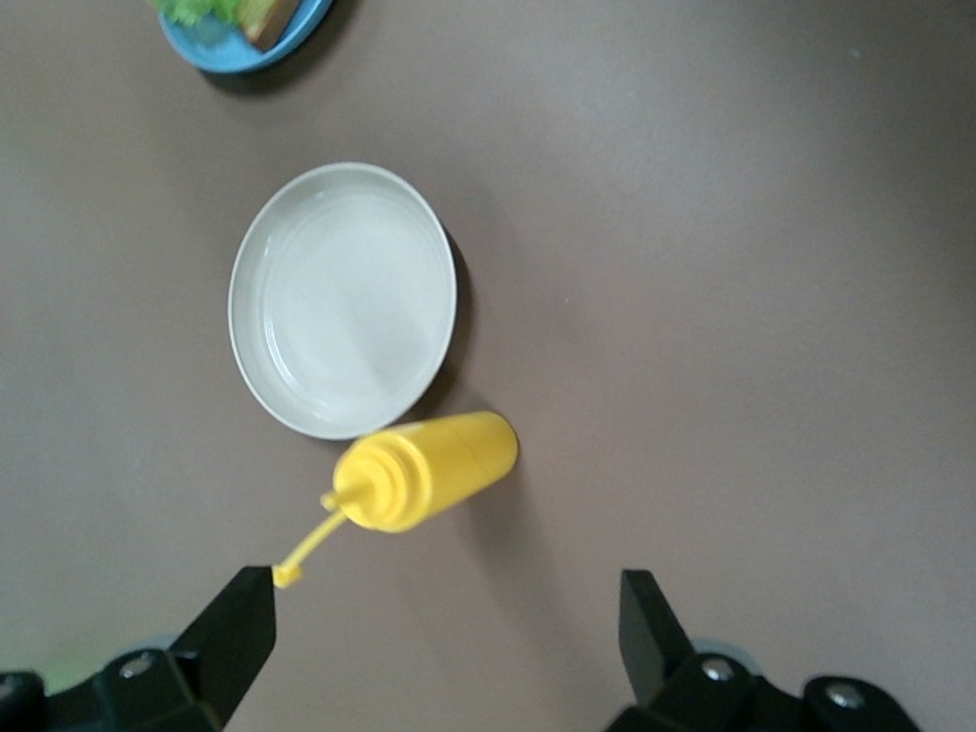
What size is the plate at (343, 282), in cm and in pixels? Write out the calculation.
True size ≈ 19.7 cm
Edge pixels: (342, 163), (342, 438)
Size in pixels = 438 - 163 = 275 px
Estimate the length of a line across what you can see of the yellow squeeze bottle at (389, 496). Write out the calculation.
True size ≈ 4.6 cm
Edge pixels: (362, 438), (404, 529)
Size in pixels = √((404 - 362)² + (529 - 438)²) = 100 px
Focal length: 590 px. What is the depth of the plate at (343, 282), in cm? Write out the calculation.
Distance from the camera = focal length × true size / size in pixels = 590 × 19.7 / 275 = 42.3 cm
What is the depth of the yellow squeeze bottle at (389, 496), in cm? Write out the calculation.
Distance from the camera = focal length × true size / size in pixels = 590 × 4.6 / 100 = 27.1 cm
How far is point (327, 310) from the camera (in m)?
0.45
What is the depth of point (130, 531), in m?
0.53
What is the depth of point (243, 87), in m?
0.50
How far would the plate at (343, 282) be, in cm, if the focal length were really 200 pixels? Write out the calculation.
Distance from the camera = focal length × true size / size in pixels = 200 × 19.7 / 275 = 14.3 cm
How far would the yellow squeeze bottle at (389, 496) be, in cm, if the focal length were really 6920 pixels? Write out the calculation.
Distance from the camera = focal length × true size / size in pixels = 6920 × 4.6 / 100 = 318.3 cm
